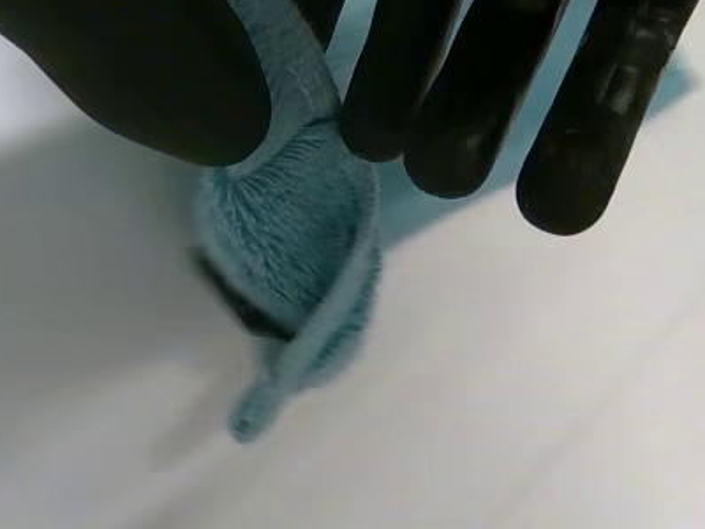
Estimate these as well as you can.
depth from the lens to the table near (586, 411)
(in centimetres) 32.4
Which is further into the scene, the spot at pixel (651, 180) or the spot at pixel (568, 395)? spot at pixel (651, 180)
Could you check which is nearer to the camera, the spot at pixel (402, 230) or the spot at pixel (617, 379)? spot at pixel (402, 230)
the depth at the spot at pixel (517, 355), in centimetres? 30.5
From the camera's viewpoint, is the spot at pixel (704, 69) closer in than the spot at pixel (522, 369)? no
